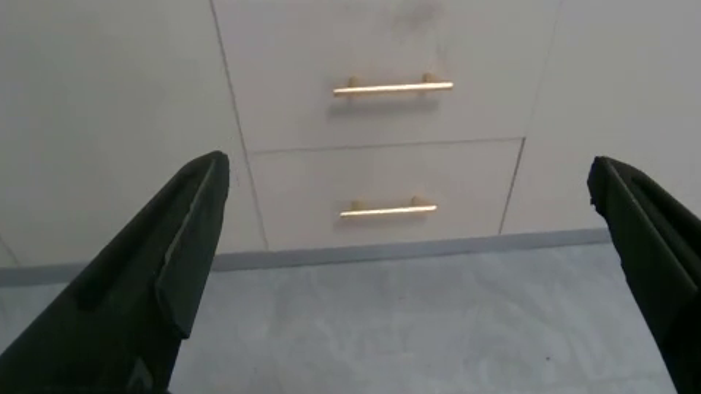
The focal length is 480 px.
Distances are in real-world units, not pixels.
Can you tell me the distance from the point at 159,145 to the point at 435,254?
488 mm

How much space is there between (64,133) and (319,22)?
0.363 metres

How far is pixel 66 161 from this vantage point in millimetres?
665

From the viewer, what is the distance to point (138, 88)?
59.0cm

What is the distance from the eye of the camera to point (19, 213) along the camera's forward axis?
0.729 m

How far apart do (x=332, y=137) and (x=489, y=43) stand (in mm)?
243

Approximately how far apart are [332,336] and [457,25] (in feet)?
1.641

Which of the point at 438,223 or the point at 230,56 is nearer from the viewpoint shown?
the point at 230,56

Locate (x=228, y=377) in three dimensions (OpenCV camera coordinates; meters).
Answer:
(-0.181, 0.269, 0.734)

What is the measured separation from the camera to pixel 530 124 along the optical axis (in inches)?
26.55

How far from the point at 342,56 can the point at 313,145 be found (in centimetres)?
14.4

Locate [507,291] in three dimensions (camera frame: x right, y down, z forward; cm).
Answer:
(26.8, 16.0, 80.6)

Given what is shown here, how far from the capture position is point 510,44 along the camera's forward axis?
57.8 cm

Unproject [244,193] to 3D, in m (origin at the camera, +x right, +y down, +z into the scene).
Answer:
(-0.159, -0.006, 0.732)

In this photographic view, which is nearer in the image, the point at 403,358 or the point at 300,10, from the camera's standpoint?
the point at 300,10

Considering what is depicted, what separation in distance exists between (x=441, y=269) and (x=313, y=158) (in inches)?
12.39

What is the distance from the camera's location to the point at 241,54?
56.7cm

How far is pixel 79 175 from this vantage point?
686 millimetres

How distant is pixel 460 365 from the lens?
2.406 ft

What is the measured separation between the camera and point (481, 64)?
59.8cm
